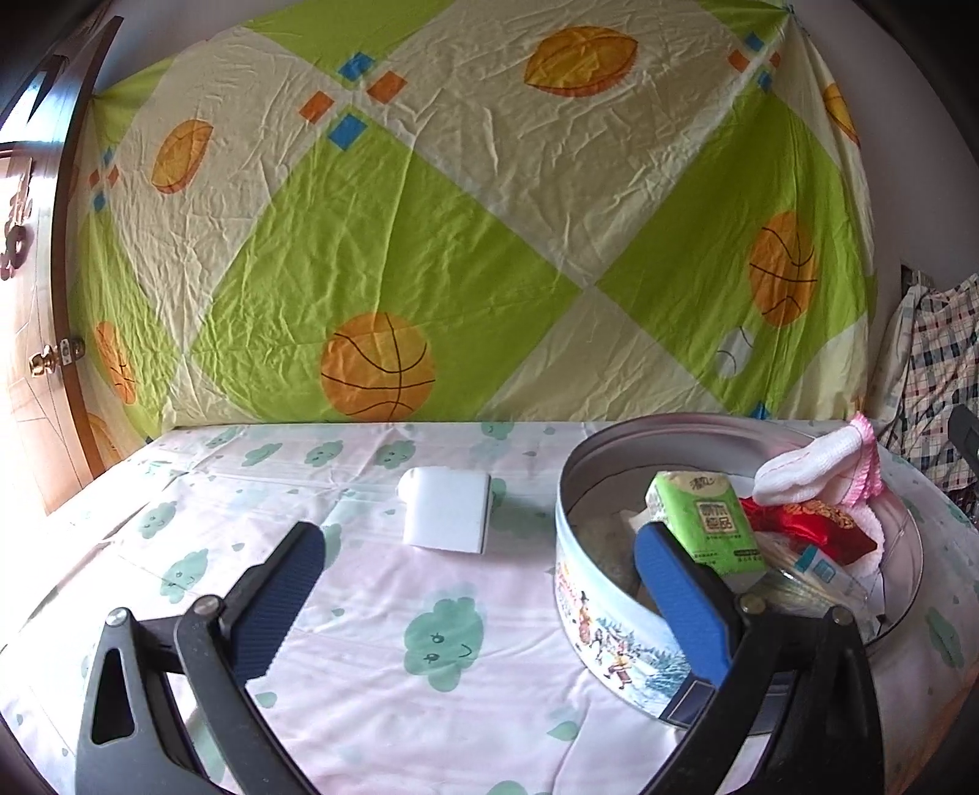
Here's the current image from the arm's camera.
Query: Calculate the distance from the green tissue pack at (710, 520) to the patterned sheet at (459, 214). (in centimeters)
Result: 35.9 cm
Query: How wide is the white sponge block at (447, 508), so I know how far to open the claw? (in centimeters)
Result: 6.0 cm
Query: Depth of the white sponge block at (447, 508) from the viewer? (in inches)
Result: 9.8 in
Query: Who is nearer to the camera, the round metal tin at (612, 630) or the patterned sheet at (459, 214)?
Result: the round metal tin
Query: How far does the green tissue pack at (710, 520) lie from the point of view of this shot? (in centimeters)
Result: 15.4 cm
